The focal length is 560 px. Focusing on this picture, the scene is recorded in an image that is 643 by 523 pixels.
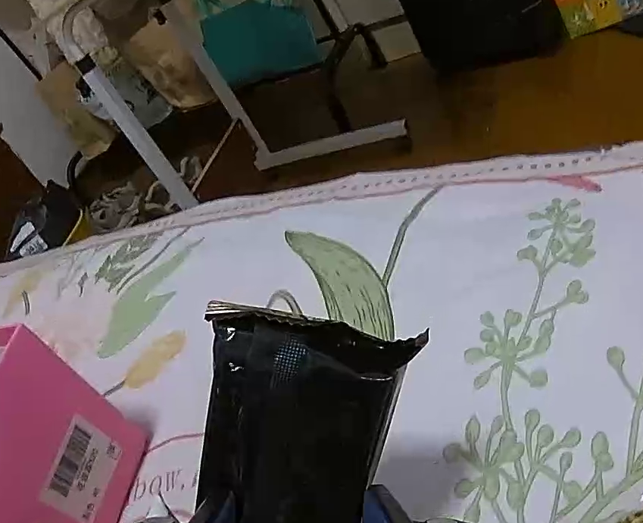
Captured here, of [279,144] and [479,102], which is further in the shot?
[279,144]

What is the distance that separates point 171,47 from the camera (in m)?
1.37

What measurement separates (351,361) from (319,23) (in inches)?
61.34

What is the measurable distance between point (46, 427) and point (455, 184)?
0.28 meters

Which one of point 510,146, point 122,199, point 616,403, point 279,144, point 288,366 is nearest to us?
point 288,366

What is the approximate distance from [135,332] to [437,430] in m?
0.25

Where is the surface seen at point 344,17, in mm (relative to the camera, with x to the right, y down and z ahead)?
(69, -706, 1518)

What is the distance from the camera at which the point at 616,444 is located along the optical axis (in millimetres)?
187

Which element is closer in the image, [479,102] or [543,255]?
[543,255]

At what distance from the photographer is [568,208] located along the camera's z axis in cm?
29.0

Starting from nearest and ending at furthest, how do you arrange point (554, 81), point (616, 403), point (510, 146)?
point (616, 403)
point (510, 146)
point (554, 81)

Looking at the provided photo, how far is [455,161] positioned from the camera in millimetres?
1144

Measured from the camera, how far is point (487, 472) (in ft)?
0.67

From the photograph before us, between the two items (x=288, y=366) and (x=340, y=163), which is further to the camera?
(x=340, y=163)

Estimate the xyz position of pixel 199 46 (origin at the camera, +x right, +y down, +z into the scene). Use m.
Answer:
(-0.261, -0.489, 1.184)

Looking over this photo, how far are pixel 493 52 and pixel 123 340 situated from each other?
1.26 metres

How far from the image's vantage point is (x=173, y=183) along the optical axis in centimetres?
105.6

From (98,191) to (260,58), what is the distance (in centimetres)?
73.3

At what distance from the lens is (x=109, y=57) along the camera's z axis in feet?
4.26

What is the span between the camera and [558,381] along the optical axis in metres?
0.22

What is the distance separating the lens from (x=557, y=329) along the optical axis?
0.779 feet

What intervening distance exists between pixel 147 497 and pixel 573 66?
4.411 ft

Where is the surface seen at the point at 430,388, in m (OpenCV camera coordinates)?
(0.049, 0.056, 0.247)
